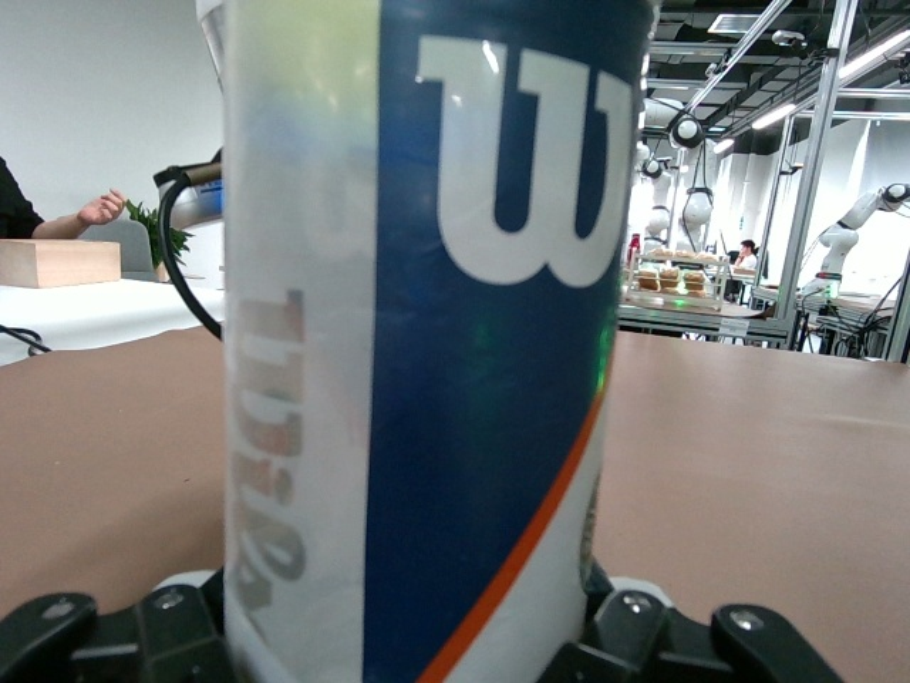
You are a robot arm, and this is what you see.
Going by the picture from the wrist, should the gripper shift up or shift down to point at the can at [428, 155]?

up

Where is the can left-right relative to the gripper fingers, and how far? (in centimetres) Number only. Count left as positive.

-0.7

